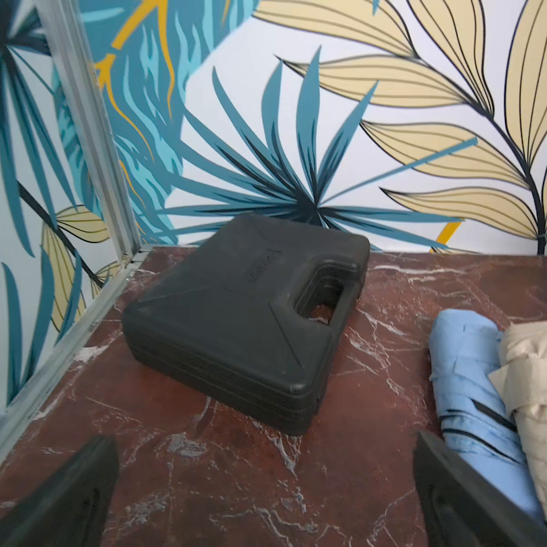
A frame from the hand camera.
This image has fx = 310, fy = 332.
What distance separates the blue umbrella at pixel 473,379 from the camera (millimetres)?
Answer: ~241 millimetres
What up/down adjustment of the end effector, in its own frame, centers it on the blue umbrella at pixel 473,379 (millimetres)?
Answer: Down: 91 millimetres
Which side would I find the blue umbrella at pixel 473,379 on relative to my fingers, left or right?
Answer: Right
